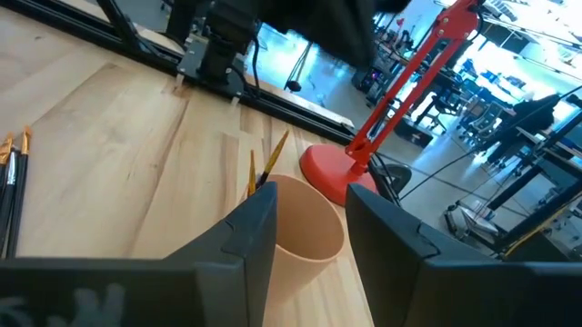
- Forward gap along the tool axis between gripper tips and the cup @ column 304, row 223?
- Roughly 11.0 cm.
